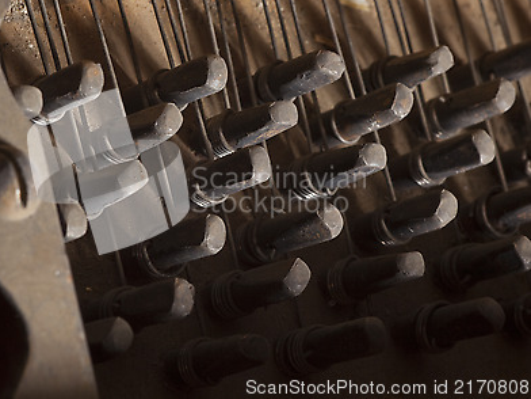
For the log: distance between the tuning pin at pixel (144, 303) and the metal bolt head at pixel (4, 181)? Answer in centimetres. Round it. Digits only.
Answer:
6
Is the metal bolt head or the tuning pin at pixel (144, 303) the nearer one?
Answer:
metal bolt head
